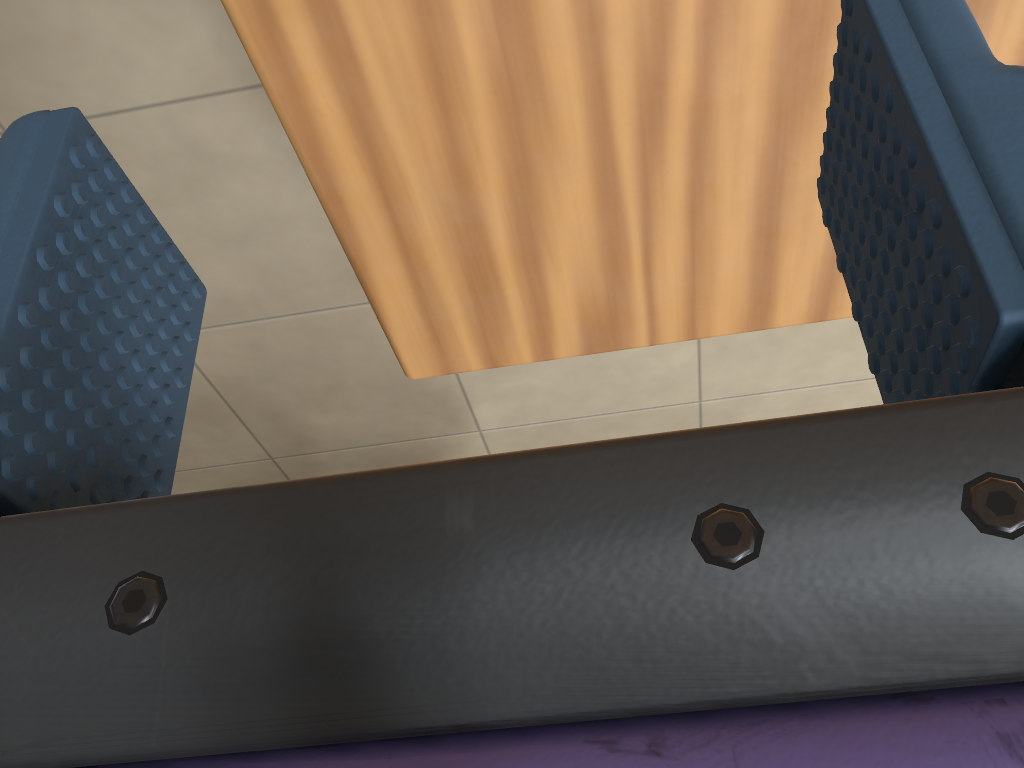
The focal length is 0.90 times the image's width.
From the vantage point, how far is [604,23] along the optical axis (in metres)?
0.597

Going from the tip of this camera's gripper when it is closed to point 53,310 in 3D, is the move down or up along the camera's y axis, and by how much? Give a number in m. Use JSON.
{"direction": "down", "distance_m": 0.023}

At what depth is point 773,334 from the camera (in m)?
2.237

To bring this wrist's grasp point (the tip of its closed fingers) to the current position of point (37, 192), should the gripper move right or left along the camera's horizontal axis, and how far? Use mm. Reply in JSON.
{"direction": "left", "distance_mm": 51}

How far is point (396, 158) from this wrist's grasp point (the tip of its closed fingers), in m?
0.576

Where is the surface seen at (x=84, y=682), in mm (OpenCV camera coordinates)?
(-30, 21, 66)

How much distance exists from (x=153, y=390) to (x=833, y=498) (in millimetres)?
95

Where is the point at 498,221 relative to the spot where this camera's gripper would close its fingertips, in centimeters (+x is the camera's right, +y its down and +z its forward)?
(-0.6, -9.8, 61.4)

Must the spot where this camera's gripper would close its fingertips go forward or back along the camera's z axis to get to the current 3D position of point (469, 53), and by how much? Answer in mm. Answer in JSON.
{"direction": "forward", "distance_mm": 483}

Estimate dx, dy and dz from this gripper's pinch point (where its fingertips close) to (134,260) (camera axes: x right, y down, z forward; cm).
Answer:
(-4.6, 1.5, -0.2)

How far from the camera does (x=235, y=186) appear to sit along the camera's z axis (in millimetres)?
1765

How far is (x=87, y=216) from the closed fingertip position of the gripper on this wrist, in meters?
0.051

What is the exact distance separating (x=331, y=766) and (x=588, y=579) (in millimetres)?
21

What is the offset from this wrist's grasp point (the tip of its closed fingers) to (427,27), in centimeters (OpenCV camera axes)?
(-4.9, -19.6, 46.6)

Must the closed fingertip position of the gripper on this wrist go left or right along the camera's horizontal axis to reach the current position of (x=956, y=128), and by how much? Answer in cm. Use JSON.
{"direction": "right", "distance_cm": 4.8}

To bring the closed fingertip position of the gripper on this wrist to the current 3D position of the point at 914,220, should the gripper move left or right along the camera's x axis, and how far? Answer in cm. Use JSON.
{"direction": "right", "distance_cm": 4.6}

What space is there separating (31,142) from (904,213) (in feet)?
0.335

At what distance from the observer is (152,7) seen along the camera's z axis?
144.9cm

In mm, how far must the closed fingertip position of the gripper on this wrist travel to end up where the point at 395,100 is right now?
542

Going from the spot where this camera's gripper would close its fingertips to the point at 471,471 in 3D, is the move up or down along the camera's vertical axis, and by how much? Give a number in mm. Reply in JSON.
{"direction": "down", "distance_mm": 38}
